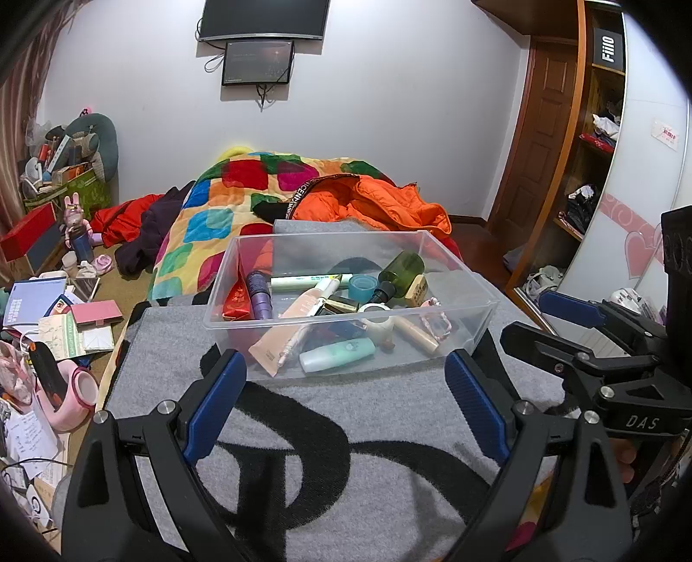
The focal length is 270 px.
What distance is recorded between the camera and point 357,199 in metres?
0.56

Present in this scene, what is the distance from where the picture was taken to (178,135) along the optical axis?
4.057 ft

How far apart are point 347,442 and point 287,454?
4.7 centimetres

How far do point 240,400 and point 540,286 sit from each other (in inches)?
65.18

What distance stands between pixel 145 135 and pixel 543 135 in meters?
2.90

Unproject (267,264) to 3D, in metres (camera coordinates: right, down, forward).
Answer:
(-0.100, -0.019, 0.325)

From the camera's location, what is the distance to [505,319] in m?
0.32

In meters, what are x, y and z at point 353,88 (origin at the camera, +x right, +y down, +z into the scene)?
(0.042, -1.227, 1.394)

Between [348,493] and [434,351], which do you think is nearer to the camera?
[348,493]

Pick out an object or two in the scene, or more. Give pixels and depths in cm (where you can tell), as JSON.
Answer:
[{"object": "purple tube", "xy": [260, 294], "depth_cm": 28.6}, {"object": "orange jacket", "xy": [372, 203], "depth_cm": 54.5}, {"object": "mint tube", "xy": [337, 355], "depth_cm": 21.6}, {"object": "clear plastic bin", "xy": [485, 294]}, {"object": "wardrobe", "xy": [606, 151]}, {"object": "red packet", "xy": [237, 298], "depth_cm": 22.9}]

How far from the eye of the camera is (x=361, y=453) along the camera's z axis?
0.17 metres

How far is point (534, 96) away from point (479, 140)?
2.368 ft

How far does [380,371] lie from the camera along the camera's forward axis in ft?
0.79

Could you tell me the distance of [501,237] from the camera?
7.114 feet

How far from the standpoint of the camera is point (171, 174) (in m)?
1.37

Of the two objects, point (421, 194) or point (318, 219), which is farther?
point (421, 194)

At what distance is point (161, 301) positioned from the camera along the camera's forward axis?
0.920 ft

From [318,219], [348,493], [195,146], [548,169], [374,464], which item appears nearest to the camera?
[348,493]
